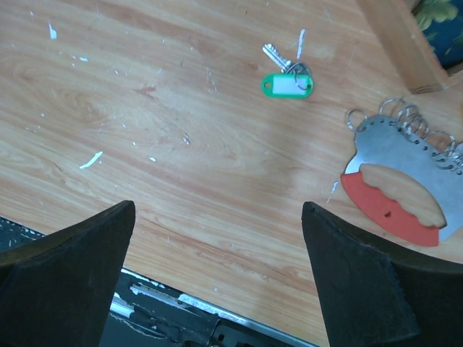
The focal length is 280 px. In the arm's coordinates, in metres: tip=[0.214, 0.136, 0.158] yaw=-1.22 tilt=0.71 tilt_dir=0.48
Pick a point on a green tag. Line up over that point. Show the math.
Green tag: pixel (290, 86)
Spot straight below the gripper: (238, 167)
Gap right in the image ≈ 0.049 m
Gap up in the image ≈ 0.080 m
Image right, in the arm's axes = (cos(yaw), sin(yaw)) = (cos(-1.22), sin(-1.22)) = (0.344, -0.939)
Image up, in the arm's axes = (-sin(yaw), cos(yaw)) = (0.939, 0.344)
Move = gap right × image right + gap up × image up = 0.049 × (0.344, -0.939) + 0.080 × (0.939, 0.344) = (0.092, -0.018) m
Target = tip + move = (0.214, 0.136) + (0.092, -0.018) = (0.306, 0.118) m
Distance to move = √(0.092² + (-0.018)²) = 0.094 m
Lined up before moving (within 0.02 m)? 0.094 ≥ 0.02, so no
